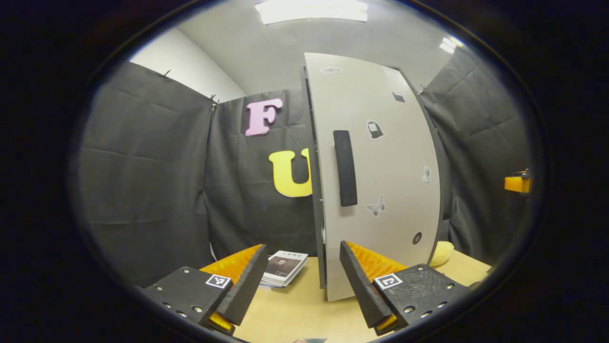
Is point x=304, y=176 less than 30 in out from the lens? No.
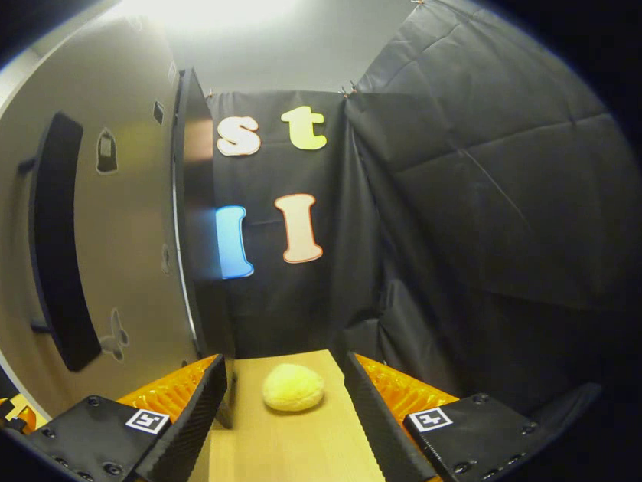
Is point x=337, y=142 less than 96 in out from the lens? Yes.
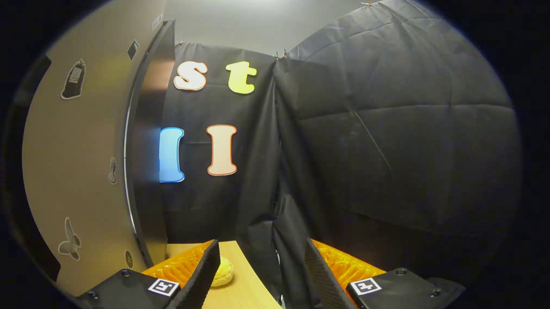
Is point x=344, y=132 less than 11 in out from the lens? No.
